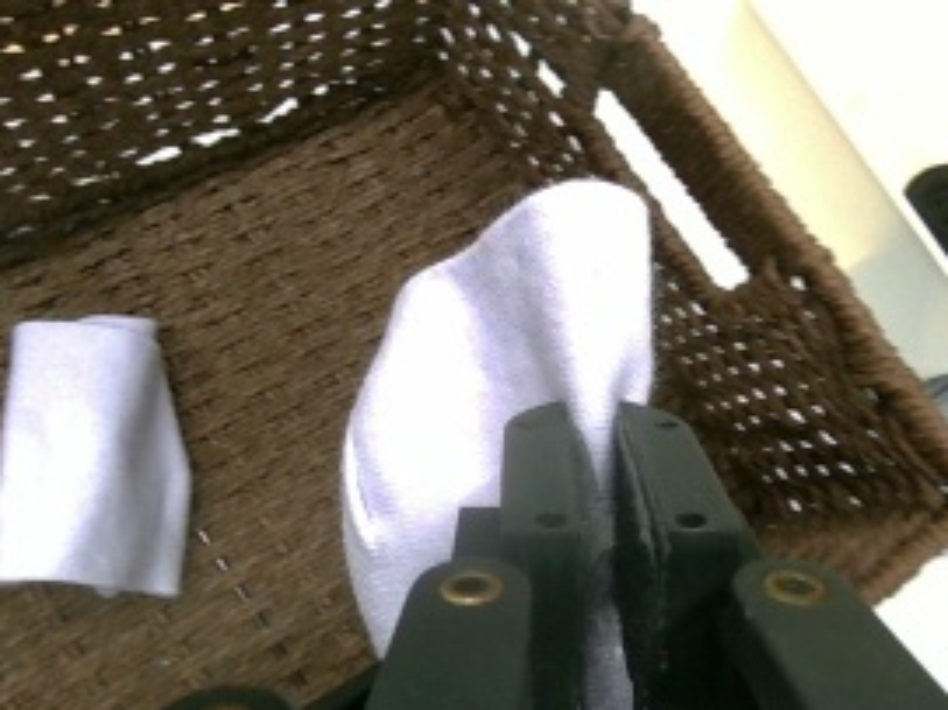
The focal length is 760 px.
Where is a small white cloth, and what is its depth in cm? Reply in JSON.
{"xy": [92, 463], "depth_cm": 22.7}
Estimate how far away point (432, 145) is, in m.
0.324
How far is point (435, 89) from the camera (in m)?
0.329
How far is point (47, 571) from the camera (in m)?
0.210
